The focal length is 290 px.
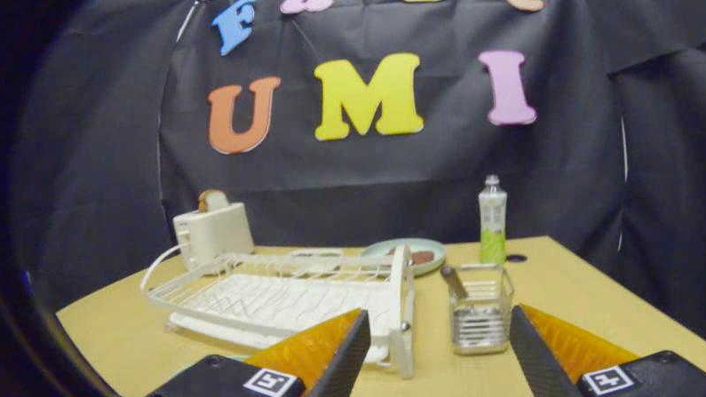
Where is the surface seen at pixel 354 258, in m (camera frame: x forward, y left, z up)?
(0.509, 0.000, -0.123)

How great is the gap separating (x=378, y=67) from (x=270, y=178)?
548mm

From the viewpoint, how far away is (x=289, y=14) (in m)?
0.876

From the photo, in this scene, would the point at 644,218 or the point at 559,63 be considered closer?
the point at 644,218

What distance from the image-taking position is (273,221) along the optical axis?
971 millimetres

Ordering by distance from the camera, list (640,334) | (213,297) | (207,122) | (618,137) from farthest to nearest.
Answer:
(207,122), (618,137), (213,297), (640,334)

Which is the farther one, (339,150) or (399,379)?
(339,150)

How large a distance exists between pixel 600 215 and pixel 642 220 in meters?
0.166

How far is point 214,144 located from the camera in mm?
990

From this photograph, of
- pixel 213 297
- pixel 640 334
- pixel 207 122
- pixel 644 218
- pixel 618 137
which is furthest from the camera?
pixel 207 122

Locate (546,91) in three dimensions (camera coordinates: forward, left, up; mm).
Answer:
(722, -608, 424)

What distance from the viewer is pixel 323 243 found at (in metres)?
0.941

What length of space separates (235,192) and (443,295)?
82.9 cm

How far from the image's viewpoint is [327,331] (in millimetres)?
124

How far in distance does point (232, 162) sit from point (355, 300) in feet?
2.535

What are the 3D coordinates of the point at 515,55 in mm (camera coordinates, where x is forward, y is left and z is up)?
(723, -494, 560)

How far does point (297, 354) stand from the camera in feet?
0.334

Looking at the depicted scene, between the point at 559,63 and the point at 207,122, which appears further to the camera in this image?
the point at 207,122

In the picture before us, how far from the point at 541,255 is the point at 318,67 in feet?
3.079

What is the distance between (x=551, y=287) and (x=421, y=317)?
24.3 cm

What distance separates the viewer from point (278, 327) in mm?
266

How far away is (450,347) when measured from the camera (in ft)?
0.950

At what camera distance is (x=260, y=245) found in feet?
3.265
